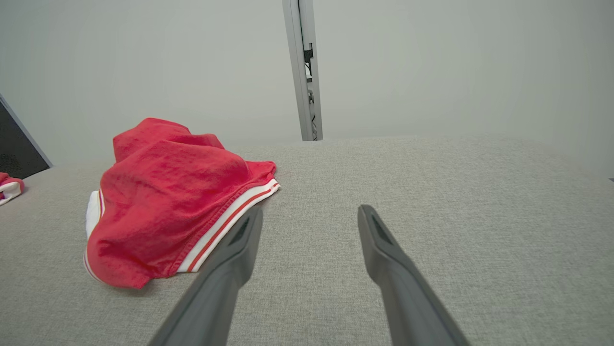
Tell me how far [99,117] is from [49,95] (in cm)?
16.4

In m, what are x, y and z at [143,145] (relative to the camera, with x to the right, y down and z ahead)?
(-0.141, -0.039, 0.205)

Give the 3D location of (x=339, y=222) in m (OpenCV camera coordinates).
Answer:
(0.034, 0.032, 0.237)

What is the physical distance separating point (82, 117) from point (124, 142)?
2.646ft

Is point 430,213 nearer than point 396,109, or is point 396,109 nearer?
point 430,213

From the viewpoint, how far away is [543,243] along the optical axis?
0.20 metres

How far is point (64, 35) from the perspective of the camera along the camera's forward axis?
0.62 metres

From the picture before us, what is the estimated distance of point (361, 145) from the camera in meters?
0.41

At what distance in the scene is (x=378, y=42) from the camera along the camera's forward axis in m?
0.59

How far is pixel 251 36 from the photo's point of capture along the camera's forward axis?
0.60 m

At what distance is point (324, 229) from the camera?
23.0 cm

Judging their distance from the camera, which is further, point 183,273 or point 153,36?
point 153,36

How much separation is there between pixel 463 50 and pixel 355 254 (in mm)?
653

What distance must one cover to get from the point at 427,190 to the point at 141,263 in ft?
0.94

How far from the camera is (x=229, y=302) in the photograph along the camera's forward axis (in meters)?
0.07

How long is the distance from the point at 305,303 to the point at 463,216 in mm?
175

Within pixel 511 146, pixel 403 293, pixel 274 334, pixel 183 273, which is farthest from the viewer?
pixel 511 146

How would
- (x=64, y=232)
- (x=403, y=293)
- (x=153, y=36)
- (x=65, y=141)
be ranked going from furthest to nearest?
1. (x=65, y=141)
2. (x=153, y=36)
3. (x=64, y=232)
4. (x=403, y=293)

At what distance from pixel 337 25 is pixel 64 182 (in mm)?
668

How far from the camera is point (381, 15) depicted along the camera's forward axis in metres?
0.56

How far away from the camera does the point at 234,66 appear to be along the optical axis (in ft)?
2.12

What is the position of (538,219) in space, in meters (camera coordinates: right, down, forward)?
(0.224, 0.028, 0.218)
